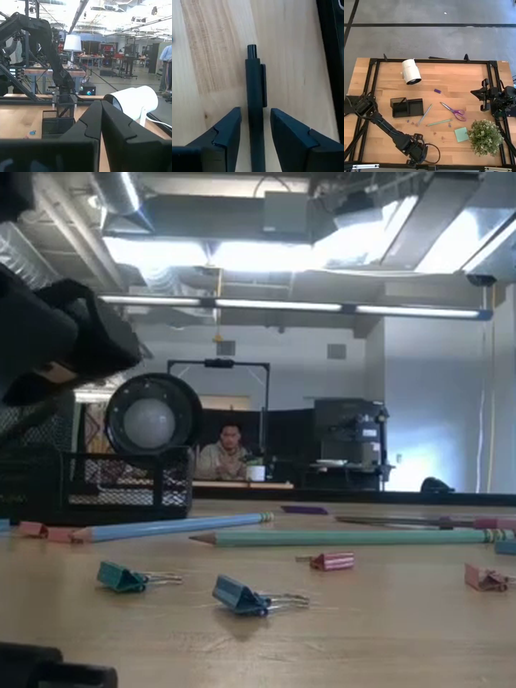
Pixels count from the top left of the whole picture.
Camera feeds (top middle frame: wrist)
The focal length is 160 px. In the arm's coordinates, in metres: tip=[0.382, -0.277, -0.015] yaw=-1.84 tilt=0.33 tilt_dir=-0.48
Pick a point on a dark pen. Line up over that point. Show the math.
Dark pen: pixel (254, 82)
Spot straight below the gripper: (251, 115)
Gap right in the picture ≈ -0.001 m
Gap up in the picture ≈ 0.024 m
Picture right, in the arm's axes = (cos(yaw), sin(yaw)) = (cos(-1.84), sin(-1.84)) = (-0.266, -0.964)
Picture up, in the arm's axes = (-sin(yaw), cos(yaw)) = (0.964, -0.266)
Move = gap right · picture right + gap up · picture up = -0.001 · (-0.266, -0.964) + 0.024 · (0.964, -0.266) = (0.023, -0.005) m
Target = tip + move = (0.382, -0.277) + (0.023, -0.005) = (0.405, -0.282) m
Length of the move = √(0.023² + (-0.005)²) = 0.024 m
Lined up before the move (within 0.02 m)? 0.024 ≥ 0.02, so no
